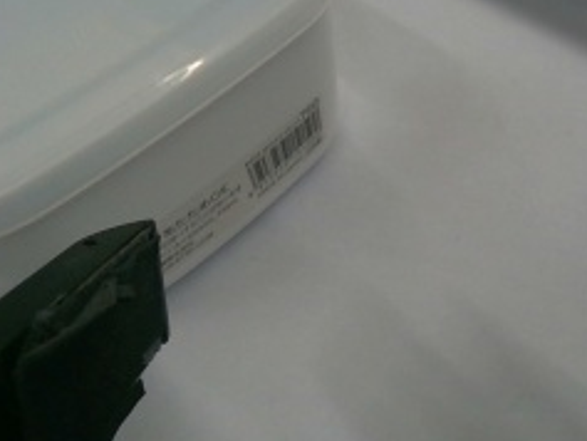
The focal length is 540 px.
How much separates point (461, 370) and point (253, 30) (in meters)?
0.096

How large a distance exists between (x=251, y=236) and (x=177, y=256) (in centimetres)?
2.1

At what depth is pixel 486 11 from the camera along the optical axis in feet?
0.623

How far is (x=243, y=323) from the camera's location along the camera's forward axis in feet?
0.475

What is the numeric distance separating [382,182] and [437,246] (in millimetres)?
27

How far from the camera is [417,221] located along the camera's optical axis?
0.151 meters

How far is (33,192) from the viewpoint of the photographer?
0.376 feet

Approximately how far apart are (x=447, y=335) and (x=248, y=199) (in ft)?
0.213

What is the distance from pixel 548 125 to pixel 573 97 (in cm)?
1.5

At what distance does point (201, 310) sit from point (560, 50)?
14.6 cm

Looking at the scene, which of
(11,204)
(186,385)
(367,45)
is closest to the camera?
(11,204)

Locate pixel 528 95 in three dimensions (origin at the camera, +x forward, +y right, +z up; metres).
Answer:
(0.167, 0.077, 0.041)

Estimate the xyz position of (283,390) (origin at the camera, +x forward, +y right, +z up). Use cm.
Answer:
(13.4, -0.2, -4.2)

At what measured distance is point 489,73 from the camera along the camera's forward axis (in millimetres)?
175

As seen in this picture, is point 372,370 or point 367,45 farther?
point 367,45

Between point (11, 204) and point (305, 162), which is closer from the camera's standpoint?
point (11, 204)

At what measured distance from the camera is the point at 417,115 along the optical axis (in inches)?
6.70

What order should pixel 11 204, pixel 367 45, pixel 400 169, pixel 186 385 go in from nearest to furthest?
pixel 11 204
pixel 186 385
pixel 400 169
pixel 367 45

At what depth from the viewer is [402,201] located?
0.509 ft

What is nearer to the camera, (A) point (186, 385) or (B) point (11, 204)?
(B) point (11, 204)

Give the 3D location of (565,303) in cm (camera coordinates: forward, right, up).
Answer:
(13.1, 7.1, -2.2)

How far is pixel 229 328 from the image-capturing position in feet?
0.476

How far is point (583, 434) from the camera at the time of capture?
0.380ft
